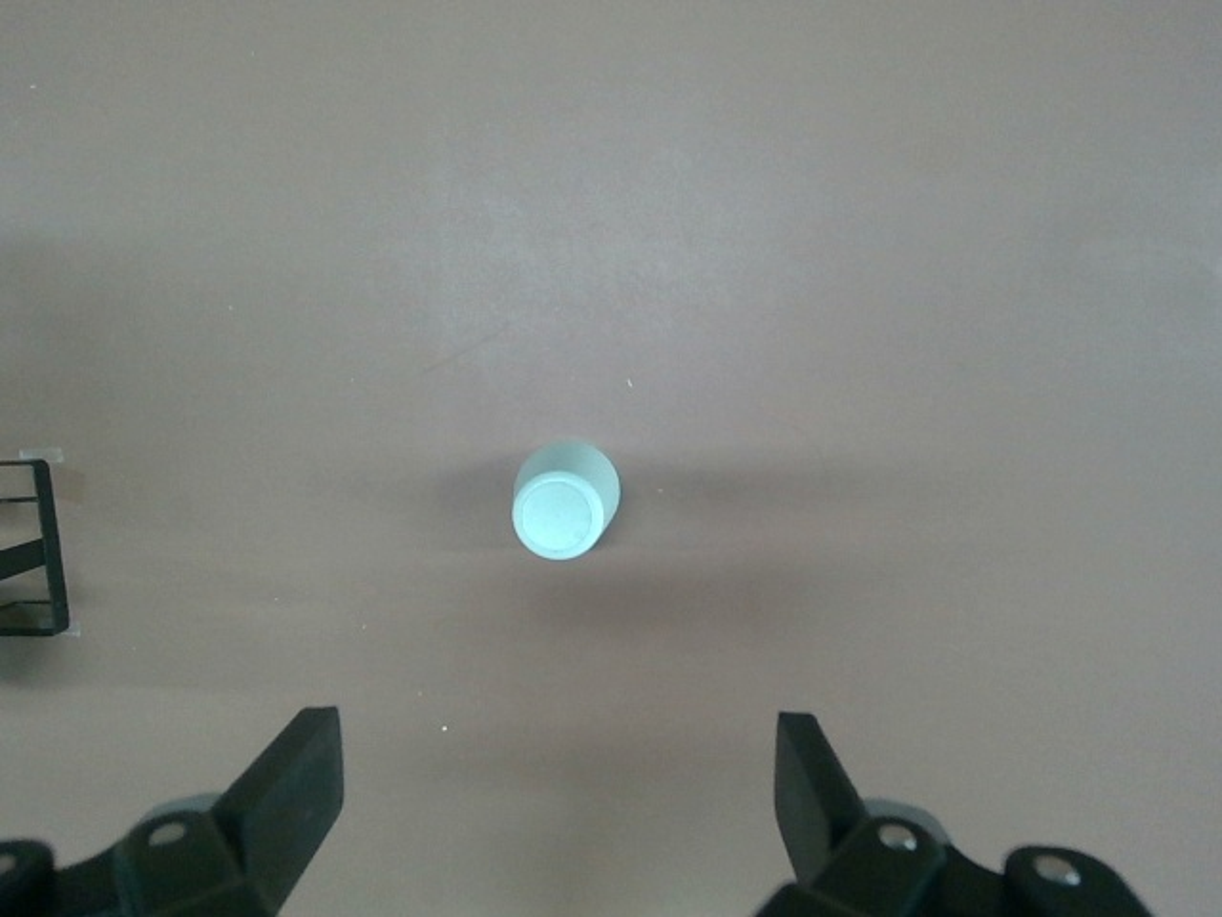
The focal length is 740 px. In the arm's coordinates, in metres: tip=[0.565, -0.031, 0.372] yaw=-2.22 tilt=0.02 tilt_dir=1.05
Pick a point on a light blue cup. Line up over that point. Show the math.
Light blue cup: at (566, 488)
Spot straight below the gripper: (601, 502)
Offset right in the picture ≈ -0.021 m
Offset up in the picture ≈ 0.009 m
Picture right, in the arm's axes = (cos(yaw), sin(yaw)) = (cos(-2.22), sin(-2.22)) = (-0.605, -0.797)
Picture up, in the arm's axes = (-sin(yaw), cos(yaw)) = (0.797, -0.605)
Move = offset right · picture right + offset up · picture up = -0.021 · (-0.605, -0.797) + 0.009 · (0.797, -0.605) = (0.020, 0.011) m
Target = tip + move = (0.565, -0.031) + (0.020, 0.011) = (0.585, -0.020) m
Distance to move = √(0.020² + 0.011²) = 0.023 m
Lined up before the move (within 0.02 m)? 0.023 ≥ 0.02, so no
